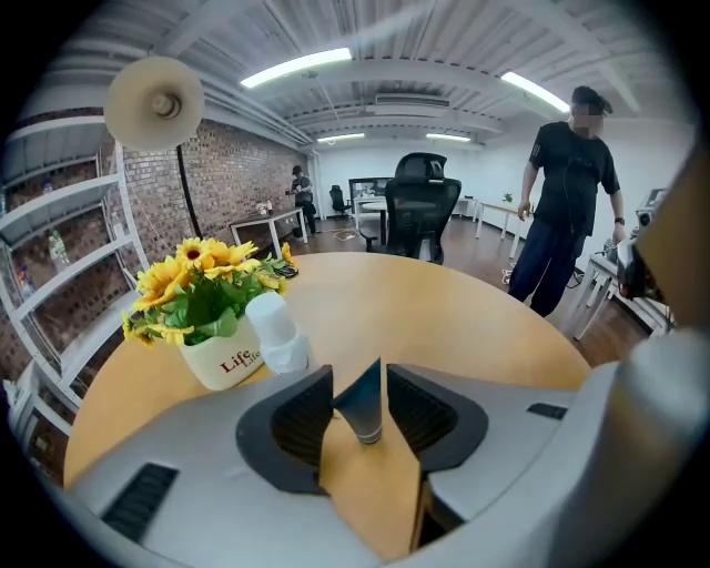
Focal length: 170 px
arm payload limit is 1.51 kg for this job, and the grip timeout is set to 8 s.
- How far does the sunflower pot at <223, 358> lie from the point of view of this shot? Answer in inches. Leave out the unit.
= 6.3
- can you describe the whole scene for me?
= a gripper is reaching over a round wooden table with a pot of yellow artificial-looking flowers and a white bottle-like item on it. behind it is an office-like room with a black mesh chair, a brick wall, white shelves and some desks. one person in dark clothes stands on the right and another is further back by the brick wall.
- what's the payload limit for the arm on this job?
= 1.51 kg
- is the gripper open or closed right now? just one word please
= open
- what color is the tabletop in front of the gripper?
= the tabletop is a light wood brown.
